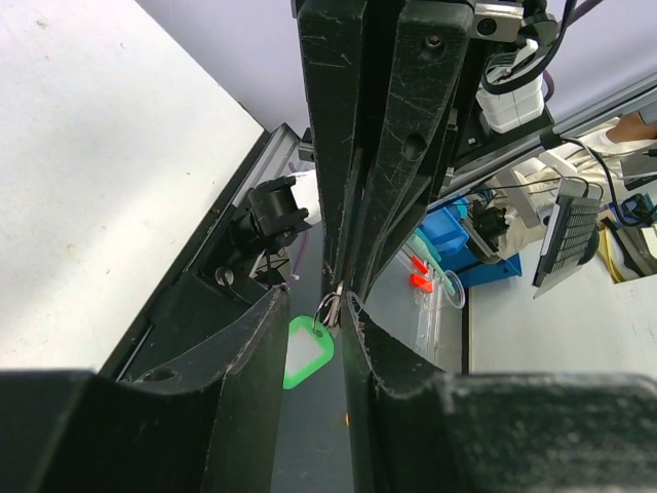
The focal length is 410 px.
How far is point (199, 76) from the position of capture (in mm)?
711

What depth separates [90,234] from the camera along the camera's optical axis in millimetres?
478

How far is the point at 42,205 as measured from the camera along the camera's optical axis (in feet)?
1.481

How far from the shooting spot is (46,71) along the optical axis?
51.1cm

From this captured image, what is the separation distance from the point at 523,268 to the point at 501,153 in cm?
248.2

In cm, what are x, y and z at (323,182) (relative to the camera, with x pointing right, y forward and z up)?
(-0.1, 15.3, 2.6)

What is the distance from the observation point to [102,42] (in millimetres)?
587

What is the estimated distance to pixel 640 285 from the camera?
2.290 m

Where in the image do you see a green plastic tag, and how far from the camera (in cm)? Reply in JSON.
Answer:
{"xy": [306, 352], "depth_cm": 16.2}

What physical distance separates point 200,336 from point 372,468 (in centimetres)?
50.9

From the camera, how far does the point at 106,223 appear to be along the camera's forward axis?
0.497 meters

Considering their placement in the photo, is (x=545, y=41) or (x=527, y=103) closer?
(x=545, y=41)

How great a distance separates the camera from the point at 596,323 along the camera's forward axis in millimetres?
2306

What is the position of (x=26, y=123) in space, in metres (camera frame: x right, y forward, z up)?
(-0.354, 0.471, 0.150)

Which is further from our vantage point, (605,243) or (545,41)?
(605,243)

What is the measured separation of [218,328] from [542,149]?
0.594m

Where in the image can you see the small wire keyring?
(329, 304)

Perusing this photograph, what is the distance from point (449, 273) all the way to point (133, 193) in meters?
0.817

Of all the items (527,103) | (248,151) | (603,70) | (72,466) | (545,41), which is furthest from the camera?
(248,151)
